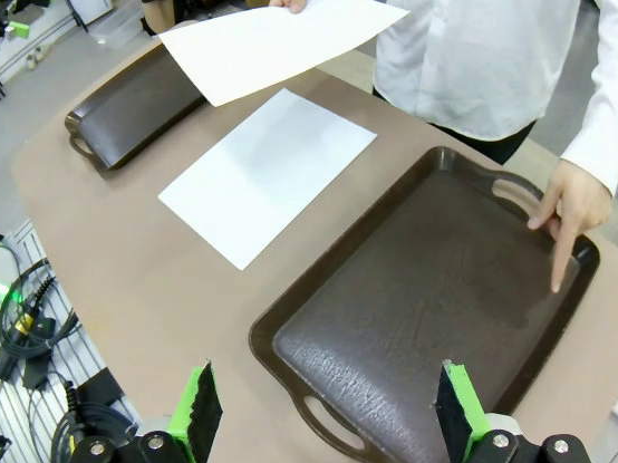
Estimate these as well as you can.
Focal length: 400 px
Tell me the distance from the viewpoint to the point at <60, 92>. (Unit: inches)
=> Roughly 105.0 inches.
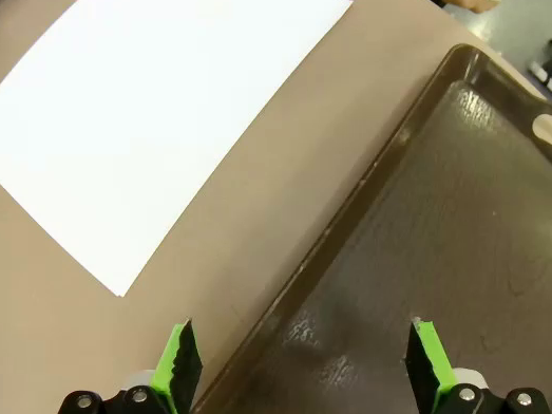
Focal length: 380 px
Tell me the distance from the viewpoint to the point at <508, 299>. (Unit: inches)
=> Roughly 9.8 inches.
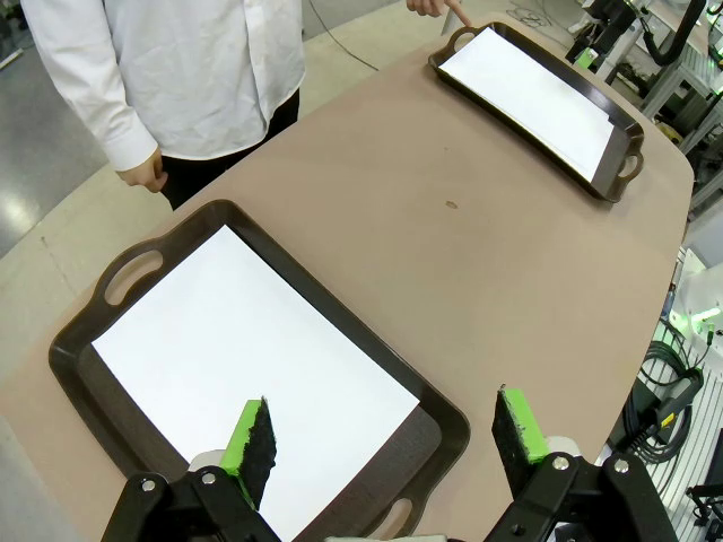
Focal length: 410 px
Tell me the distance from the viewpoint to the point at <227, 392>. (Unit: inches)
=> Roughly 15.3 inches.
